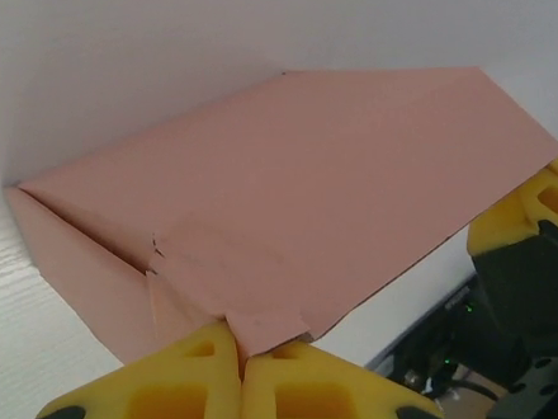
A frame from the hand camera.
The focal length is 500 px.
(1) By how much, and which way, is the paper box near <259, 212> off to the side of the gripper?
Solution: right: 0.7 cm
(2) Tell me how much farther the gripper must advance to line up with the paper box near <259, 212>.
Solution: 3.3 cm
(3) Up or down, and how much, to bring the fingers in line with the paper box near <259, 212> in the wrist camera picture?
Solution: up: 1.1 cm
